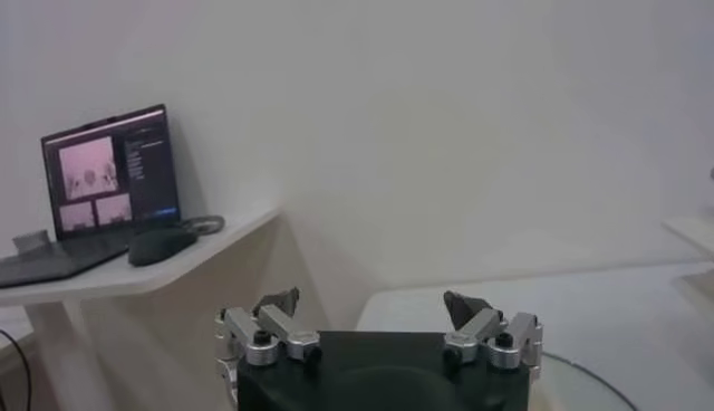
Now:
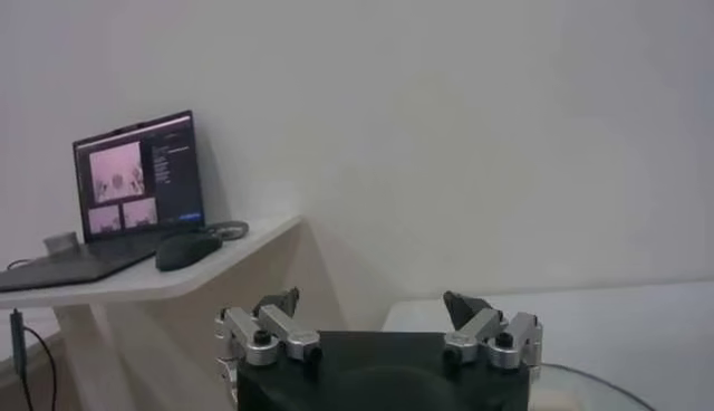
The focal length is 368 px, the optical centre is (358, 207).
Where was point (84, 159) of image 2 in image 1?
[53, 155]
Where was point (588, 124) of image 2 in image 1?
[554, 116]
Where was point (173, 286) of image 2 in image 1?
[148, 281]
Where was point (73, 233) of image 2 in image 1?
[44, 232]
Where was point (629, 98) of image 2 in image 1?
[592, 91]
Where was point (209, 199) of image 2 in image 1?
[185, 194]
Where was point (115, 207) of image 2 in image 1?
[88, 203]
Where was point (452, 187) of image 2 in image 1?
[426, 178]
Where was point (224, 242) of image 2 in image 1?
[200, 237]
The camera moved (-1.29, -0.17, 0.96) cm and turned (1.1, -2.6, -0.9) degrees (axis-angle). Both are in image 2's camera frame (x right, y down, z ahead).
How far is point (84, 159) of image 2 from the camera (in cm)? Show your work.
Same point in image 1: (53, 155)
Lens distortion: small
Corrected for the turn = (53, 155) rotated by (-1.1, 2.6, 0.9) degrees = (82, 159)
Disparity in x = 82 - 84 = -2 px, too small to triangulate
Depth by eye ≈ 87.9 cm
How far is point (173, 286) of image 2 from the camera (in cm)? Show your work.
Same point in image 1: (148, 281)
Lens distortion: small
Corrected for the turn = (148, 281) rotated by (-1.1, 2.6, 0.9) degrees = (168, 283)
Disparity in x = 168 - 173 = -5 px, too small to triangulate
Depth by eye ≈ 45.3 cm
